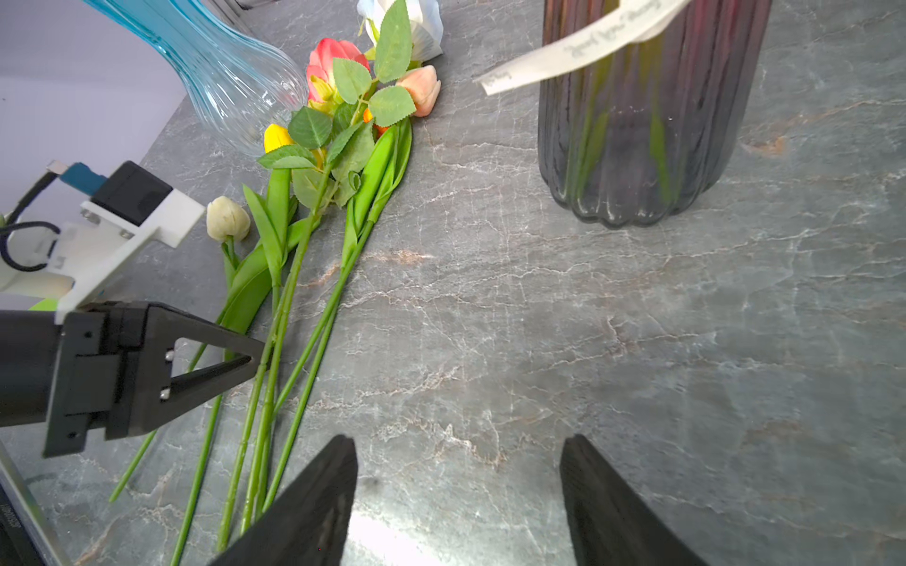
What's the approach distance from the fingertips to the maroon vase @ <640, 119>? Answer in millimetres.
Around 90 mm to go.

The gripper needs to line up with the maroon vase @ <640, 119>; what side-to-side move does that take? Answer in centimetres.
7.9 cm to the right.

